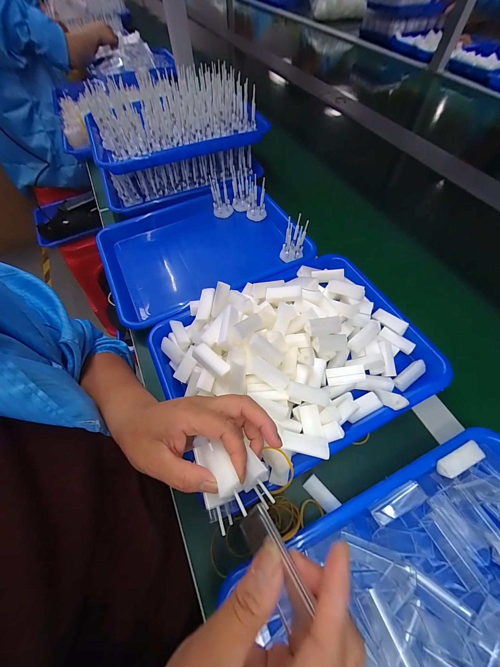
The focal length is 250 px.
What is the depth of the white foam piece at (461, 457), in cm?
26.0
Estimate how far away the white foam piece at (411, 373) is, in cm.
32.4
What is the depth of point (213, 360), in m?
0.281
